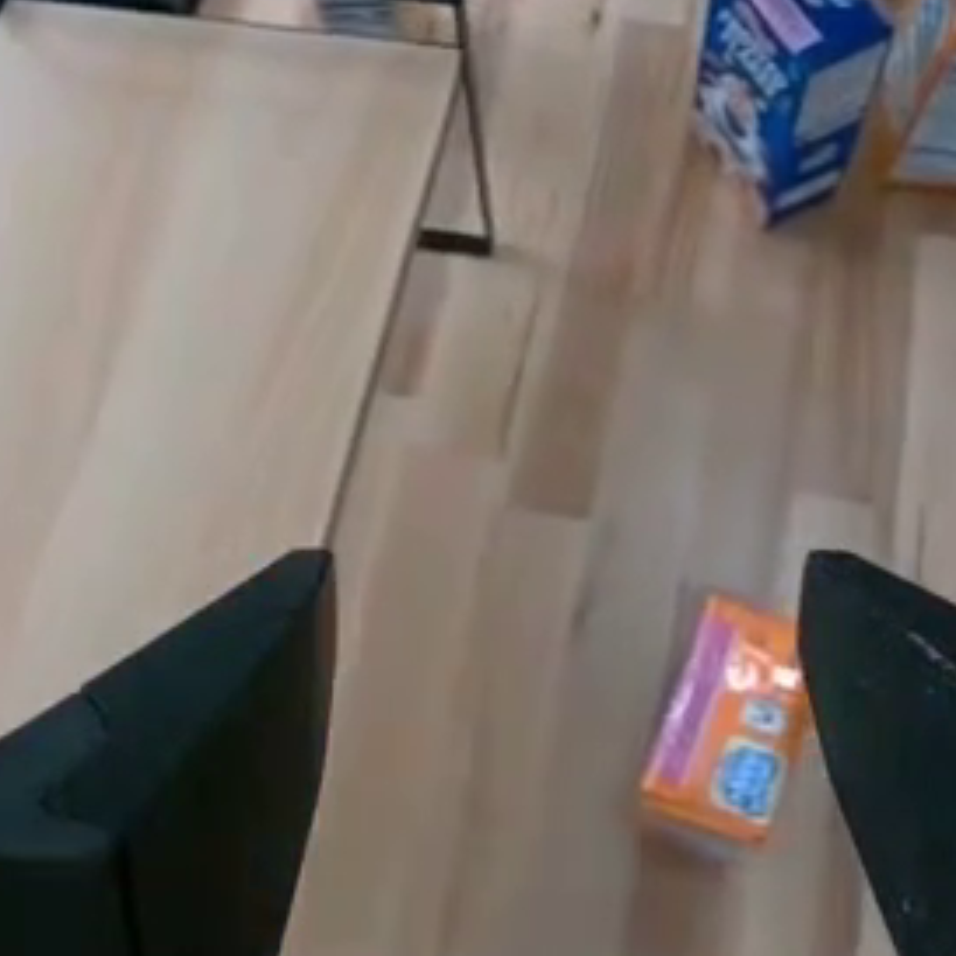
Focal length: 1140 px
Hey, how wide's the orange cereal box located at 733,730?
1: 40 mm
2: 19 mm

1

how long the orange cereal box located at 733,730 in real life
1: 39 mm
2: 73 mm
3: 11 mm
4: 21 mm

2

